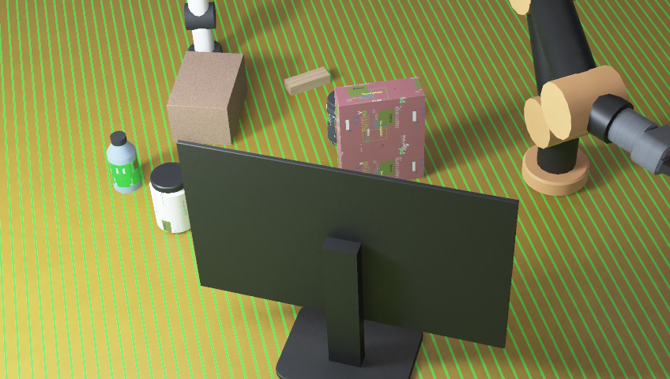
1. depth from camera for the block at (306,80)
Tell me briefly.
The depth is 8.3 feet.
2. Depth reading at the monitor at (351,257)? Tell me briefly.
About 5.9 feet.
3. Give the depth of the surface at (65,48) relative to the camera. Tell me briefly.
Its depth is about 8.8 feet.
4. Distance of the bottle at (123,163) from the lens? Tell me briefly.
That's 7.4 feet.
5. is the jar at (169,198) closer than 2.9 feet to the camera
nope
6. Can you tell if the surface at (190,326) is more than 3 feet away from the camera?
yep
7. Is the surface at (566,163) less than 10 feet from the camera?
yep
